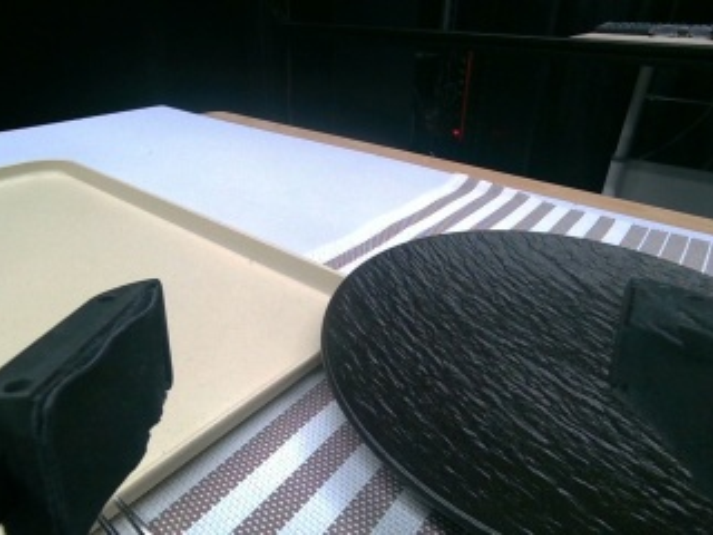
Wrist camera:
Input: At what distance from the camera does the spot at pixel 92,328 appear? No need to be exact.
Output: 7 cm
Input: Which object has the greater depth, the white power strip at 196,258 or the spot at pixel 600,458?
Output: I can't tell, because I don't see any white power strip.
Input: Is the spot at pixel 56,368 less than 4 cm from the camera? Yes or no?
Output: no
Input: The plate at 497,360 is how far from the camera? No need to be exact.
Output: 21 cm
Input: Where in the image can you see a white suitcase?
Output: I can't spot any white suitcase.
